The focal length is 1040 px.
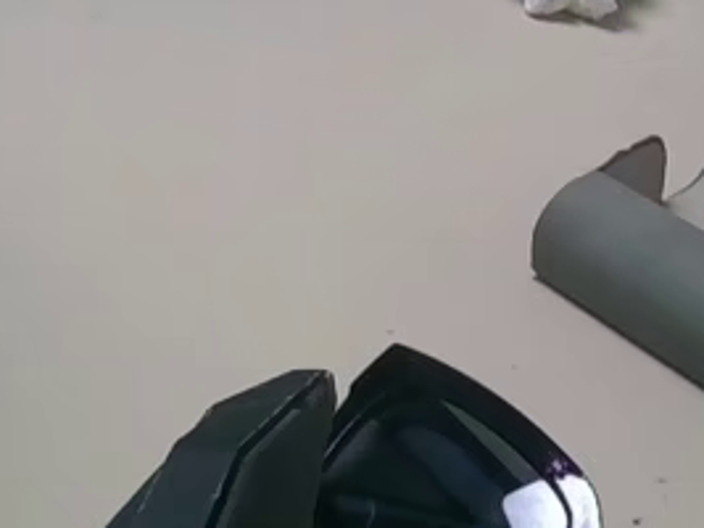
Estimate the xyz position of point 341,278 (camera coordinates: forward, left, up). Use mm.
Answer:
(265, 2, -4)

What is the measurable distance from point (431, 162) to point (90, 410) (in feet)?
0.424

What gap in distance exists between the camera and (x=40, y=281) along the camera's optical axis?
0.260 metres

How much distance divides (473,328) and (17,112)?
0.512ft

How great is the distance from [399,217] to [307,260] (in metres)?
0.031

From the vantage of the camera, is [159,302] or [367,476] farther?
[159,302]

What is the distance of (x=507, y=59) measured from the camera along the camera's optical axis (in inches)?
14.41

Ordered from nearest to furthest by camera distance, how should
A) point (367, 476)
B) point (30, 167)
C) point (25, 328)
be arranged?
point (367, 476) → point (25, 328) → point (30, 167)

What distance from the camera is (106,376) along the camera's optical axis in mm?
235

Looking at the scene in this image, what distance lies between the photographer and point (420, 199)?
0.963 ft

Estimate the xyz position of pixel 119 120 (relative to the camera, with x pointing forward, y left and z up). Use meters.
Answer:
(0.320, 0.067, 0.042)

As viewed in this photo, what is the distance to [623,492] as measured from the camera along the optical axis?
211 mm

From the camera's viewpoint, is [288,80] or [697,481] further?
[288,80]

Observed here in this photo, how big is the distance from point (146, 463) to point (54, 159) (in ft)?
0.384

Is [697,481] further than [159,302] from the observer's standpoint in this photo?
No

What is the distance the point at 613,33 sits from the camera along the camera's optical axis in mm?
388

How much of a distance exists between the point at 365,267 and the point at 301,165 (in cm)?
5.1

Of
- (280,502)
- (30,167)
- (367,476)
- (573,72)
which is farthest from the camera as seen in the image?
(573,72)

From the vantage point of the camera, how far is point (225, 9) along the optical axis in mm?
384

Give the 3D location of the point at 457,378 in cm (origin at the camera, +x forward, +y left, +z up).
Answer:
(21.5, -2.2, -2.4)

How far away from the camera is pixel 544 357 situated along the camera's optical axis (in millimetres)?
243

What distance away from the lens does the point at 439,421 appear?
0.209 metres

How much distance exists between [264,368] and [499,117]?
5.36 inches
